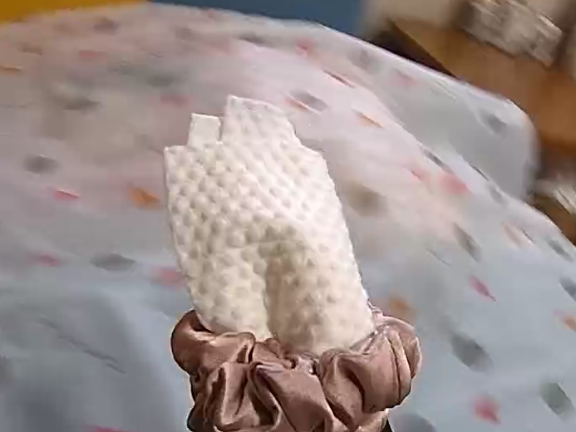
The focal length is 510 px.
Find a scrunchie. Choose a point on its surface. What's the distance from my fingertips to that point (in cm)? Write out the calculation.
Where the fingertips would meet: at (290, 426), depth ~ 13.1 cm
Scrunchie: at (261, 397), depth ~ 9.6 cm
Ahead = object depth - fingertip depth = 9.6 - 13.1 = -3.5 cm
Right of the fingertips ~ -0.6 cm
Down from the fingertips ~ -1.5 cm
Straight-line distance = sqrt(ahead**2 + right**2 + down**2) = sqrt((-3.5)**2 + (-0.6)**2 + (-1.5)**2) = 3.9 cm
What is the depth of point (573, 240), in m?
0.996
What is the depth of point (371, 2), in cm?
107.3
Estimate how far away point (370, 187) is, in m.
0.461
